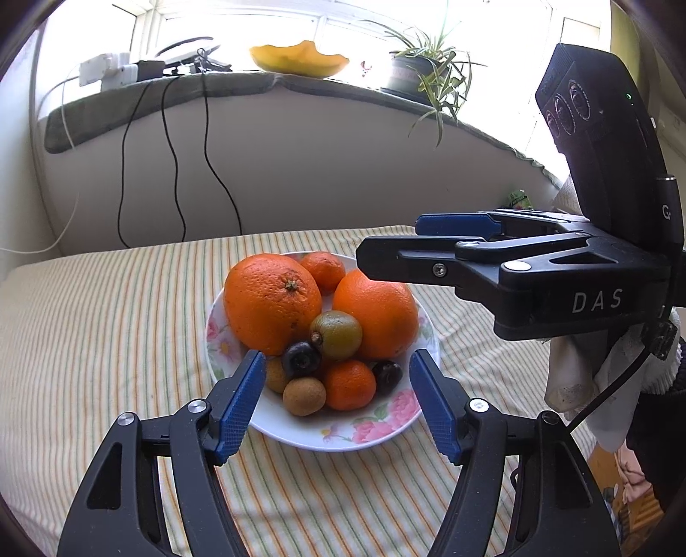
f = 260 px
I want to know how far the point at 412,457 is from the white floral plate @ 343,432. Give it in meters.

~0.061 m.

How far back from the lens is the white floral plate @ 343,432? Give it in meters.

~0.140 m.

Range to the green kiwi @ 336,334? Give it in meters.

~0.152 m.

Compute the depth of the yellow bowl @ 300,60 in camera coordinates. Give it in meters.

~0.290 m.

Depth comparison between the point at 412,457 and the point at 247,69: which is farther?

The point at 247,69.

